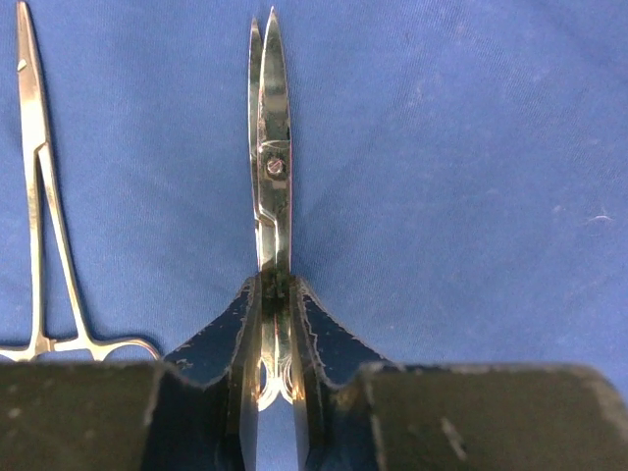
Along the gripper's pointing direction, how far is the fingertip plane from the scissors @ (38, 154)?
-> 0.025 m.
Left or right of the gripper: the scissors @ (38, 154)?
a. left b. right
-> a
